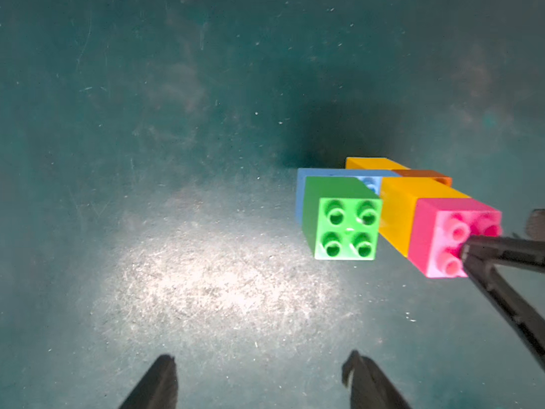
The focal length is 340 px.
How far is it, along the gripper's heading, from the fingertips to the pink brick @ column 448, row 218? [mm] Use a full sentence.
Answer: Only counting the approach direction, the pink brick @ column 448, row 218 is forward of the fingertip plane by 71mm.
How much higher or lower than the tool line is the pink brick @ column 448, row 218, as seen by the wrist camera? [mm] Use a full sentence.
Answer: In the wrist view, the vertical jog that puts the tool tip in line with the pink brick @ column 448, row 218 is 7mm up.
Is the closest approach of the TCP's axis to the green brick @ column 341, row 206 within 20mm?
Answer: nope
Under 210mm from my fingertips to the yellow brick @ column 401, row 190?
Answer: yep
